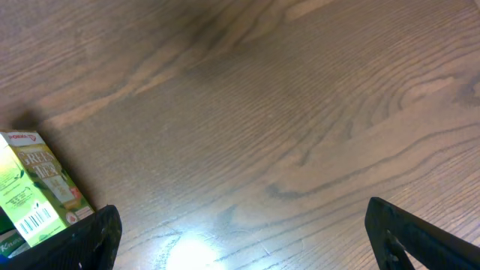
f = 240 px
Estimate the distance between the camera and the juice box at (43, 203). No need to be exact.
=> Depth: 9 in.
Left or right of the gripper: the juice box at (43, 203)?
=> Confirmed: left.
